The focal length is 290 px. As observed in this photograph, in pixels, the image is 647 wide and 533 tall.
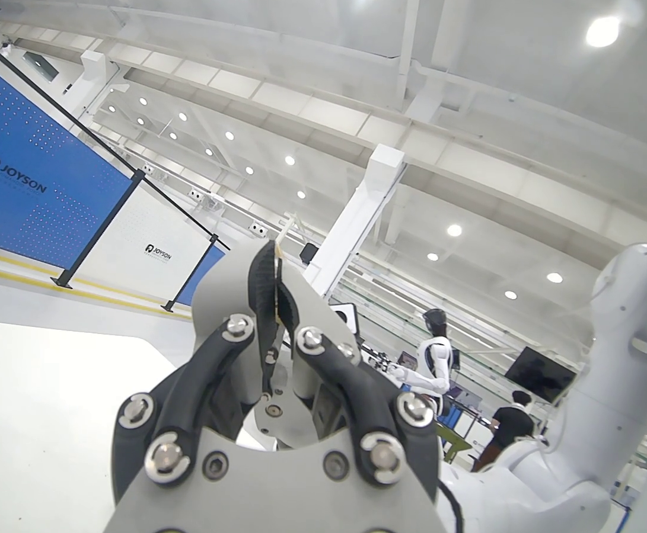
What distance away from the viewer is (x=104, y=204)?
2022mm

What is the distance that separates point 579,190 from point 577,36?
7.060ft

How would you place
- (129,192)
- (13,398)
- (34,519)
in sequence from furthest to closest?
(129,192) → (13,398) → (34,519)

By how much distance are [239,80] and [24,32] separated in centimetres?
648.5

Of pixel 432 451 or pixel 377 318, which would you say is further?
pixel 377 318

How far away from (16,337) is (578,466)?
0.84m

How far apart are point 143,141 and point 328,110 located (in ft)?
17.58

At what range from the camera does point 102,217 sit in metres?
2.07

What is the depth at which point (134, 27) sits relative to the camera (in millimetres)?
5655

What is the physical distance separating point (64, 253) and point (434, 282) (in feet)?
23.08

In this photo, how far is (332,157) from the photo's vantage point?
5807 mm

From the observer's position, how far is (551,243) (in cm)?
517.1

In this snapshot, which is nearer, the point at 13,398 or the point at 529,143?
the point at 13,398

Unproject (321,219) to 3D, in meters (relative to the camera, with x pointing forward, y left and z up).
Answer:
(7.294, 0.069, 1.201)

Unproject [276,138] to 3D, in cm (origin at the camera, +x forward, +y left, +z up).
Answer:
(605.4, 101.1, 278.2)

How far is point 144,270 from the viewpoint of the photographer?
274.0cm

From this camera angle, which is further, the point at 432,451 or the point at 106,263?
the point at 106,263

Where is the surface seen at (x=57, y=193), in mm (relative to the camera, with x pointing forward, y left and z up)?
(1690, 1840, 510)

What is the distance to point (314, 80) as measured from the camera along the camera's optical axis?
5437 millimetres

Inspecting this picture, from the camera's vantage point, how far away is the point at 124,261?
97.30 inches

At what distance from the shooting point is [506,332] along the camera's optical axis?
680.4 centimetres

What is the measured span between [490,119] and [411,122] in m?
1.18

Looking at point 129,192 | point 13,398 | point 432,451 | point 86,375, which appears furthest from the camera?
point 129,192
